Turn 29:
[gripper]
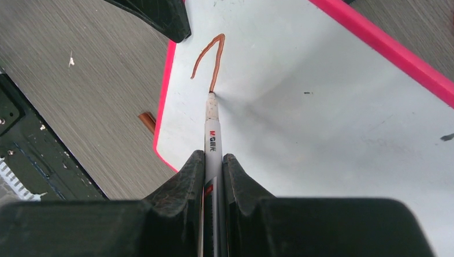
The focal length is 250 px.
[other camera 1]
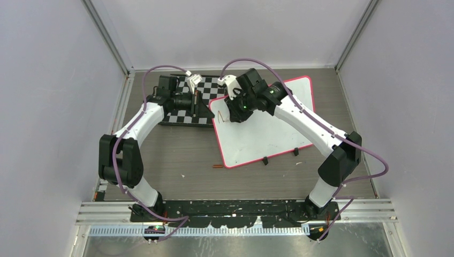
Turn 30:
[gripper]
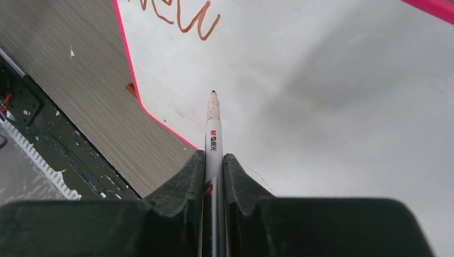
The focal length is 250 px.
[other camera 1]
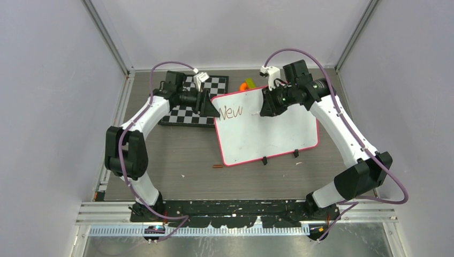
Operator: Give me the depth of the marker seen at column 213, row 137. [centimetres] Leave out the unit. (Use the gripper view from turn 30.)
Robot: 14.0
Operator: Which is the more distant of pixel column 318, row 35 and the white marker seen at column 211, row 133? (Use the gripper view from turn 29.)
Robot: white marker seen at column 211, row 133
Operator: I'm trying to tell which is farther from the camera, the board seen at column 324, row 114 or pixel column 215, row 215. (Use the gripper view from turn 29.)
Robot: board seen at column 324, row 114
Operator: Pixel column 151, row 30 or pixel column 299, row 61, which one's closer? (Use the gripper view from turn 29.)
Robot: pixel column 299, row 61
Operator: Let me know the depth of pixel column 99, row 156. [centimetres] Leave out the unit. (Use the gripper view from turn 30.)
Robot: 45.4
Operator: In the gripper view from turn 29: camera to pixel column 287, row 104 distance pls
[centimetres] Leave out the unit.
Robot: 14.8
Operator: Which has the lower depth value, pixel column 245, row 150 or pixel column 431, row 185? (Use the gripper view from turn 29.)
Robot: pixel column 431, row 185
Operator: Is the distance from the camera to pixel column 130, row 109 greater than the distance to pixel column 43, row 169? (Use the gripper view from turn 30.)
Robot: no
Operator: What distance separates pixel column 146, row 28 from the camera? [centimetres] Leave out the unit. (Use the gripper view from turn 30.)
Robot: 23.7
